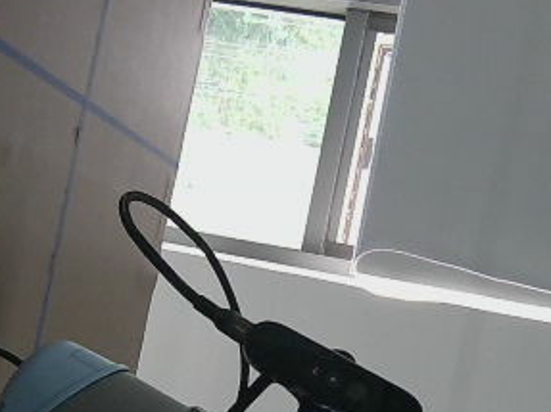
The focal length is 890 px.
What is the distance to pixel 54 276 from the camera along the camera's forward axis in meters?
1.06

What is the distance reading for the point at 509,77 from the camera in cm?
242.5

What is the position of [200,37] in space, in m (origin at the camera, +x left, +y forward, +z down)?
(0.118, 1.448, -0.265)

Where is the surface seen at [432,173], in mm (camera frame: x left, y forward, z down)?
(-427, 2439, -87)

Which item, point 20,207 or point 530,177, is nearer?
point 20,207

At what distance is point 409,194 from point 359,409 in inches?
82.12

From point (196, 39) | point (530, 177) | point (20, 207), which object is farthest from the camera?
point (530, 177)

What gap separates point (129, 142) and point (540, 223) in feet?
4.80

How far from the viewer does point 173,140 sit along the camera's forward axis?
140.3 centimetres

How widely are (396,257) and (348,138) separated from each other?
47.3cm

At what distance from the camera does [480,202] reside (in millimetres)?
2407

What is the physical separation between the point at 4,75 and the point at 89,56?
7.64 inches

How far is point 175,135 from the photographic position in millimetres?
1408

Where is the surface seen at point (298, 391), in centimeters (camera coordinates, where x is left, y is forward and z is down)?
(-1.0, 39.7, 8.4)

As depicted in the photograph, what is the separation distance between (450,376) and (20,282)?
1.62 meters

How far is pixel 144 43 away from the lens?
1.22 m

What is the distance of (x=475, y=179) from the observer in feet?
7.92

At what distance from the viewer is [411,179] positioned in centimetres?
244.9

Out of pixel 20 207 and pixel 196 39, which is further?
pixel 196 39

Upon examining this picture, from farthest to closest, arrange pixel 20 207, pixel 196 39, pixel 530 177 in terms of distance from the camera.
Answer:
pixel 530 177 → pixel 196 39 → pixel 20 207

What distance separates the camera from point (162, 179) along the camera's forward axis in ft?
4.54

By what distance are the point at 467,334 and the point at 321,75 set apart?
0.94m
